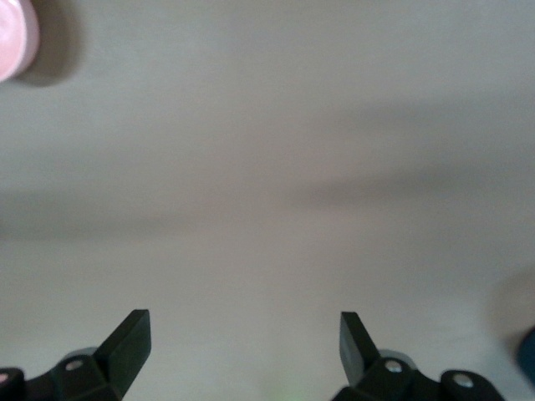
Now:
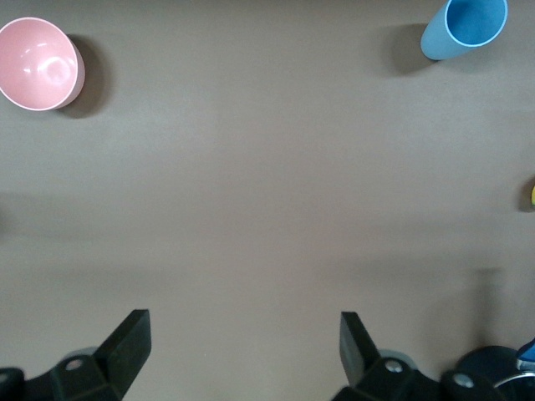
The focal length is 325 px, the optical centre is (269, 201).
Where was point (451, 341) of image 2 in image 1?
[522, 312]
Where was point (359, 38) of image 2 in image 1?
out of view
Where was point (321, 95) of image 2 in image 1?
[382, 25]
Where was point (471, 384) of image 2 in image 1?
on the gripper
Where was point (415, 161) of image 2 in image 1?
[506, 111]
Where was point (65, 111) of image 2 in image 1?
[24, 77]
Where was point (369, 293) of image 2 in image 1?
[432, 271]
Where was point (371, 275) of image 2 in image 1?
[436, 252]
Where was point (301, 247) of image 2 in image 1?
[353, 227]
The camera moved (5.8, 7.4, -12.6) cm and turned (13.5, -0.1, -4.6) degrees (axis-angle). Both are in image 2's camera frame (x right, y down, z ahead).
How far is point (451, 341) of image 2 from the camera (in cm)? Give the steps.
Match in image 1: (522, 312)
Lens distortion: small
Without the rotation = (522, 312) rotated by (-13.5, 0.1, 4.6) degrees = (541, 431)
Parallax in x = 541 - 451 = 90 px
Pixels from centre = 541 - 269 = 272 px
Depth = (focal length * move right - pixels from centre * move ahead) / parallax = (325 * 5.8 - 272 * (-12.6)) / 90 = (1885 - (-3427.2)) / 90 = 5312.2 / 90 = 59.0 cm
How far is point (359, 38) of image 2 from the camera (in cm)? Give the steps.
Match in image 1: out of view, so can't triangulate
Depth: about 51.8 cm
